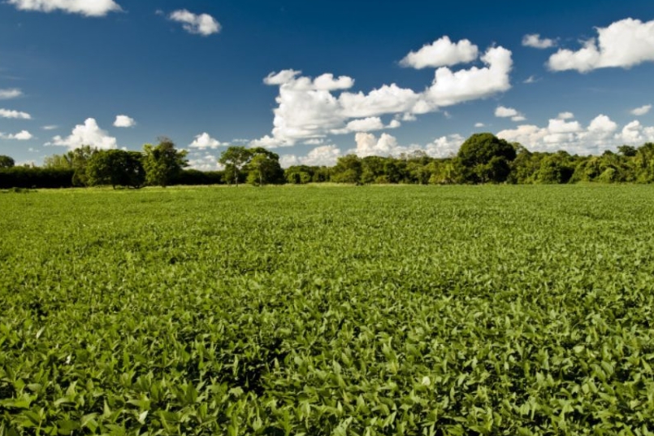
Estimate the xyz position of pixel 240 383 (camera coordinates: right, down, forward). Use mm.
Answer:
(-1054, 2044, 4451)

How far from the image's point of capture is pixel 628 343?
4.04m

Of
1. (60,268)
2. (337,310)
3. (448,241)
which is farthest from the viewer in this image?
(448,241)

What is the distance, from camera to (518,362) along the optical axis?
3.76 m

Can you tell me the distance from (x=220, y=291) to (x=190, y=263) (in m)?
3.44

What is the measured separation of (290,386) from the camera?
402 centimetres

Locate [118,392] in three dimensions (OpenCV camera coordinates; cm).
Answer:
(-202, 169, 356)

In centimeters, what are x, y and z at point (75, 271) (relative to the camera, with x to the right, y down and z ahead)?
(-642, 137, 944)

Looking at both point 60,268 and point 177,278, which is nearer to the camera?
point 177,278

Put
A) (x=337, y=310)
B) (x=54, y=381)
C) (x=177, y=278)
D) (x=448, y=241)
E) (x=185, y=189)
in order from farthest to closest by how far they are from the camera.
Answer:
(x=185, y=189), (x=448, y=241), (x=177, y=278), (x=337, y=310), (x=54, y=381)

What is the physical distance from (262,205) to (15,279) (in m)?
23.9

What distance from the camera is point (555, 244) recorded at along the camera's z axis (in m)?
11.1

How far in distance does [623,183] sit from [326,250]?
8754 cm

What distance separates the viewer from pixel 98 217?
2391cm

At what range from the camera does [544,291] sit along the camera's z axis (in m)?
6.22

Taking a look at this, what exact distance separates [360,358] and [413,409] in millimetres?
960

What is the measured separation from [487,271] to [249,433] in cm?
638

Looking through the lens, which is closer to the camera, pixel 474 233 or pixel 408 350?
pixel 408 350

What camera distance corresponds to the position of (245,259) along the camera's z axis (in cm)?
1019

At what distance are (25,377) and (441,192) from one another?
5150cm

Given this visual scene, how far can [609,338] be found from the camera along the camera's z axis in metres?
4.09

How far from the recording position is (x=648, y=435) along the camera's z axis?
2564 mm

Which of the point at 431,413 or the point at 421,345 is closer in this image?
the point at 431,413
